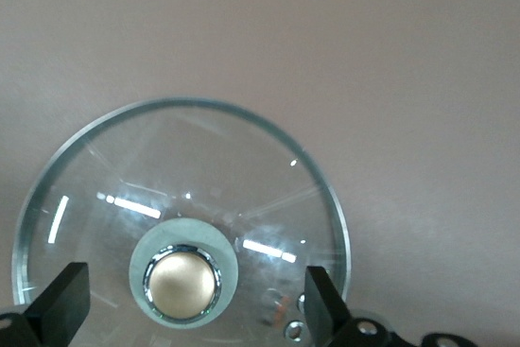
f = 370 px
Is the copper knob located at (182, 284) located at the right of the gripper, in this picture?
No.
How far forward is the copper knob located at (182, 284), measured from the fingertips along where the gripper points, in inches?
Still 1.6 inches.
